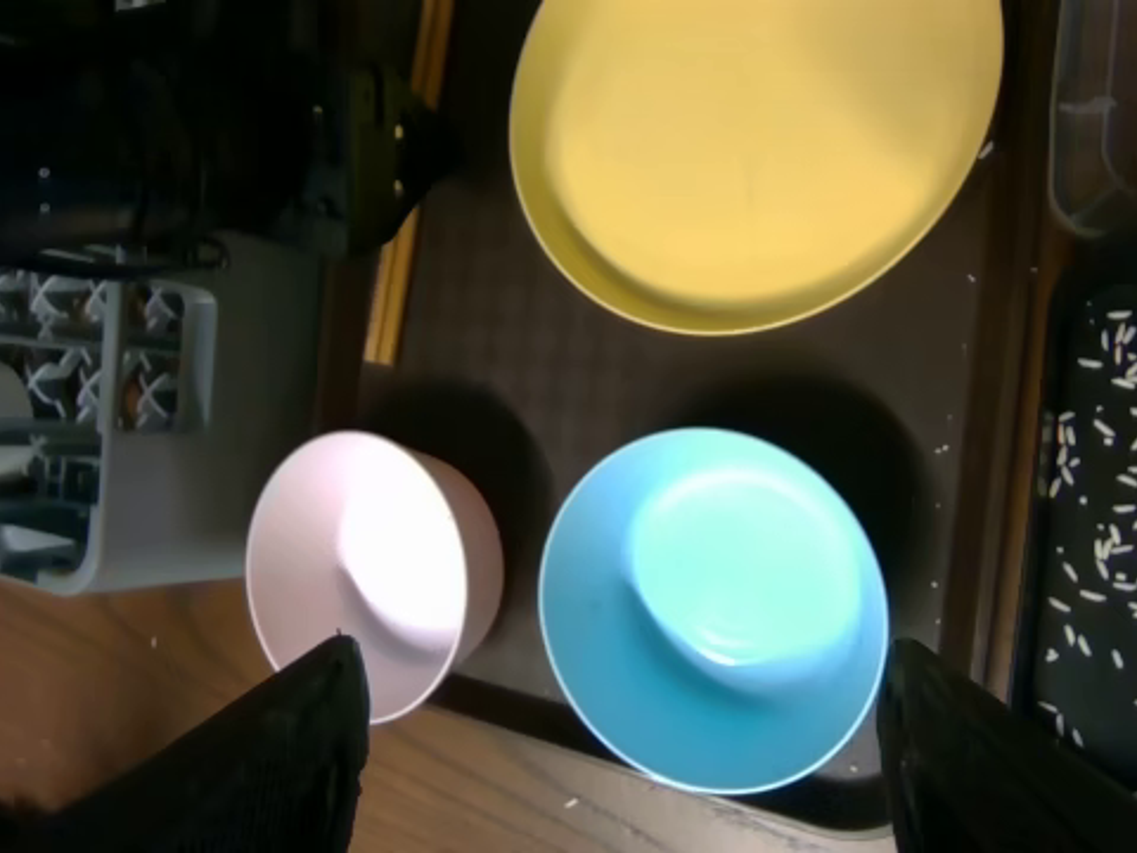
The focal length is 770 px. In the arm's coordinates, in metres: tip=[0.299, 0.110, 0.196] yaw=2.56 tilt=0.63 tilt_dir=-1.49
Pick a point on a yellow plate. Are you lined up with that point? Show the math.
Yellow plate: at (749, 131)
Where the gripper would land if it went straight down: (841, 552)
Gap right in the image ≈ -0.034 m
Gap up in the image ≈ 0.159 m
Image right, in the arm's axes = (cos(yaw), sin(yaw)) = (cos(2.56), sin(2.56)) = (-0.836, 0.549)
Image up, in the arm's axes = (-sin(yaw), cos(yaw)) = (-0.549, -0.836)
Move = gap right × image right + gap up × image up = -0.034 × (-0.836, 0.549) + 0.159 × (-0.549, -0.836) = (-0.059, -0.152) m
New position = tip + move = (0.299, 0.110) + (-0.059, -0.152) = (0.240, -0.042) m
Distance to move = √((-0.059)² + (-0.152)²) = 0.163 m
Lined up (within 0.02 m)? 0.163 ≥ 0.02, so no
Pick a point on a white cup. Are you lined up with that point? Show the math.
White cup: at (375, 558)
Where the gripper would land if it went straight down: (841, 552)
Gap right in the image ≈ -0.215 m
Gap up in the image ≈ -0.015 m
Image right, in the arm's axes = (cos(yaw), sin(yaw)) = (cos(2.56), sin(2.56)) = (-0.836, 0.549)
Image up, in the arm's axes = (-sin(yaw), cos(yaw)) = (-0.549, -0.836)
Move = gap right × image right + gap up × image up = -0.215 × (-0.836, 0.549) + (-0.015) × (-0.549, -0.836) = (0.188, -0.105) m
New position = tip + move = (0.299, 0.110) + (0.188, -0.105) = (0.487, 0.005) m
Distance to move = √(0.188² + (-0.105)²) = 0.215 m
Lined up (within 0.02 m)? 0.215 ≥ 0.02, so no
